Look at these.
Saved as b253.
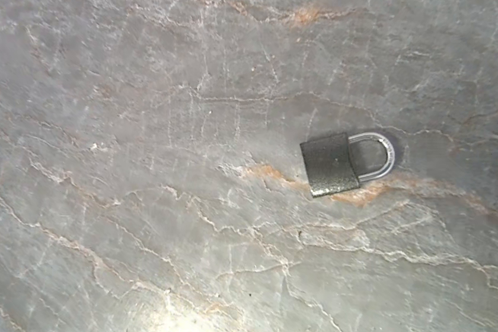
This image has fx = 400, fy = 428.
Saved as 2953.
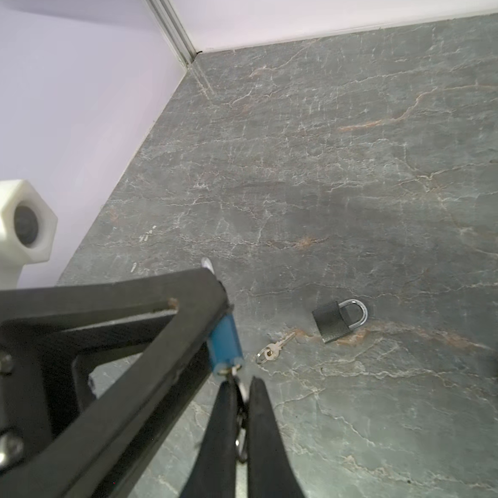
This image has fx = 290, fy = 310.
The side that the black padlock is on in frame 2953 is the right.
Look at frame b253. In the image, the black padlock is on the right.
